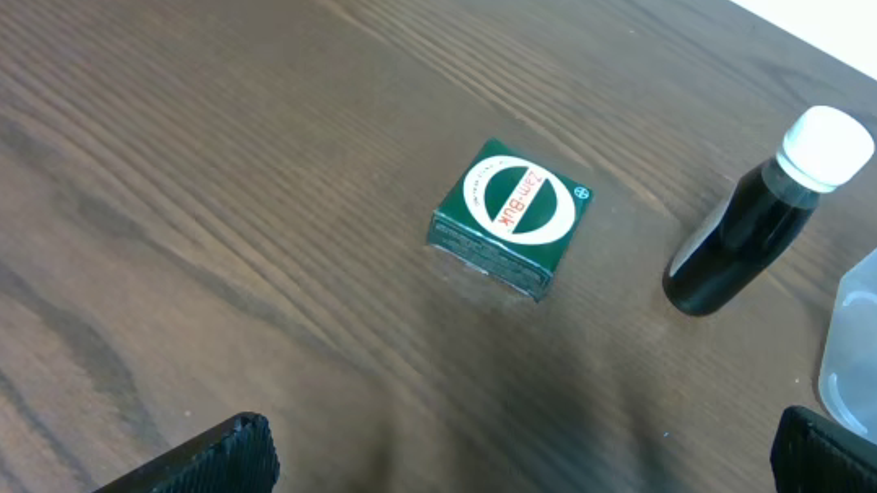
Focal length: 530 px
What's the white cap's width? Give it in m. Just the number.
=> 0.034
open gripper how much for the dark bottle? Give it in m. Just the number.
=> 0.033
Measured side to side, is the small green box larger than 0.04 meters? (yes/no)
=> yes
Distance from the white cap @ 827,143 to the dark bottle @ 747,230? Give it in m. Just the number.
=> 0.048
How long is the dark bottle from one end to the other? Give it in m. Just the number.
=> 0.116
